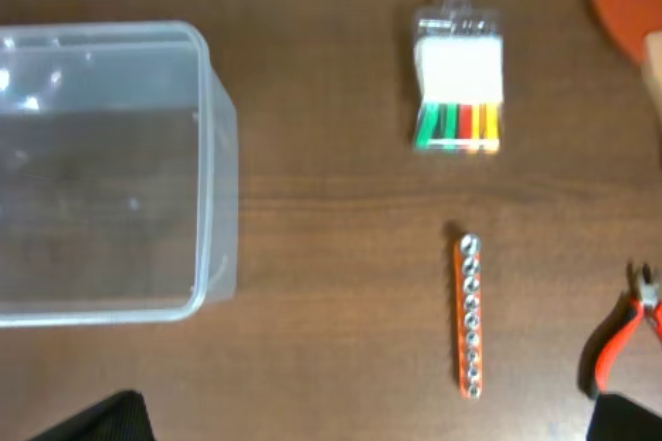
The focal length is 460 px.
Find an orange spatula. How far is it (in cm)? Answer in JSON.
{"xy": [657, 21], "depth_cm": 36.7}
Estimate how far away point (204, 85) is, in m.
0.283
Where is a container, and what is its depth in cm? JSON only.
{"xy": [77, 169], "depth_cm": 38.6}
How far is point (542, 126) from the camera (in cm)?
37.4
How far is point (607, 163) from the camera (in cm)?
36.8
